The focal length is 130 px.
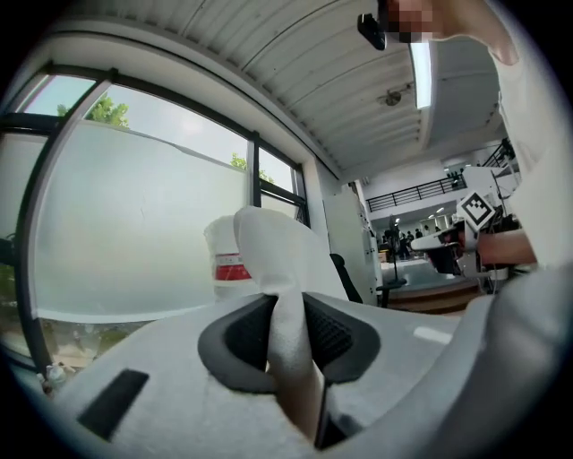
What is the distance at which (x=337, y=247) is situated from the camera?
1.66 meters

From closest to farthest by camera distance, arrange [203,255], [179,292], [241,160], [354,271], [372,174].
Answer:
[179,292], [203,255], [241,160], [354,271], [372,174]

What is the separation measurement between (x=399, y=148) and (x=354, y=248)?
2.50 meters

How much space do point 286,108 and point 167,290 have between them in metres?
2.22

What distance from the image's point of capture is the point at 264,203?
4.923ft

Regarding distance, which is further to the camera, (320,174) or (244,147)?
(320,174)

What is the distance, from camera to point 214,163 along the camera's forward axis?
3.491 ft

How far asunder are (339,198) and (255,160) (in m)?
1.15

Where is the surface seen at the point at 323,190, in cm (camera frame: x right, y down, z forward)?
(56.3, -55.8, 202.1)

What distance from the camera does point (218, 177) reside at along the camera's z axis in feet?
3.55

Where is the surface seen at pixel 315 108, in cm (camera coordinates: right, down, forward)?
(38.0, -158.7, 146.2)

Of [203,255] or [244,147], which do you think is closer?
[203,255]

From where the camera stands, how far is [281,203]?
1.74 meters

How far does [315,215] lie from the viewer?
1.93 metres

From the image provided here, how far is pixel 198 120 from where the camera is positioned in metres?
0.96

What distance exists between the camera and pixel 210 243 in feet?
1.58

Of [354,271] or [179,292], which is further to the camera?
[354,271]

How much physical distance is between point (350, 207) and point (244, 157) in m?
1.39

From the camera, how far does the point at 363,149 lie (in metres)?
2.26

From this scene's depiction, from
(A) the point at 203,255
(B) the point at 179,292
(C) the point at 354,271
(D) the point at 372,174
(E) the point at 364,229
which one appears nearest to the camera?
(B) the point at 179,292

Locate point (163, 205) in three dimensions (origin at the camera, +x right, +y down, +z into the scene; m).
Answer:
(-0.834, -0.139, 0.714)

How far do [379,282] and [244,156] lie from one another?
277.1 cm

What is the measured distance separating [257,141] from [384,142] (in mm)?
2388
